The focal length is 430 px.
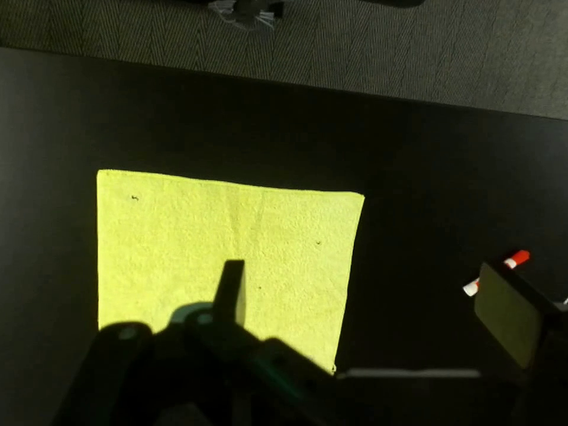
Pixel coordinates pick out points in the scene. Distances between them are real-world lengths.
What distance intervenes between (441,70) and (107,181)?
3.822 ft

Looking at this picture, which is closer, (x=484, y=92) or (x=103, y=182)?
(x=103, y=182)

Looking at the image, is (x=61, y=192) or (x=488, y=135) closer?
(x=61, y=192)

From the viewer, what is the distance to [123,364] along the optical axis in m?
0.096

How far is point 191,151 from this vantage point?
1.833 feet

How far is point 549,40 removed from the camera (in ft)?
4.621

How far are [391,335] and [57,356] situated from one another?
0.513m

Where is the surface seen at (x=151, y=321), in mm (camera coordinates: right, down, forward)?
(-190, 156, 621)

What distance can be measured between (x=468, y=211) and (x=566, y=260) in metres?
0.225

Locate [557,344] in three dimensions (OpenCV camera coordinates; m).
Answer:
(0.061, 0.029, 0.098)

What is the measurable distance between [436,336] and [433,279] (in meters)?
0.115

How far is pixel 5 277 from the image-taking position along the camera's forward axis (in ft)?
1.839

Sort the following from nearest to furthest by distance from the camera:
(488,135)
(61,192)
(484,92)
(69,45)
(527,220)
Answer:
(61,192)
(488,135)
(527,220)
(69,45)
(484,92)

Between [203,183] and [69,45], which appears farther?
[69,45]

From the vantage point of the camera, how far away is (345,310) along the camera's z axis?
2.253 ft

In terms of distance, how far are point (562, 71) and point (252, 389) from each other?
172.8 cm

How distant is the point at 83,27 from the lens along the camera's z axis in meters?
1.157

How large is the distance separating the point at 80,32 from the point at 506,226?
1.130 m

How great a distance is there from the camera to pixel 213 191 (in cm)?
57.9

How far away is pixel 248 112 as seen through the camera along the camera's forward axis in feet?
1.827

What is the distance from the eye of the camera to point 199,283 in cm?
61.6

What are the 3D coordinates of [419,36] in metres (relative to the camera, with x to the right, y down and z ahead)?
(0.410, -0.536, 1.324)

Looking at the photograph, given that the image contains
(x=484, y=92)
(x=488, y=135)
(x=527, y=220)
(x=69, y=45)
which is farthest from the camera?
(x=484, y=92)
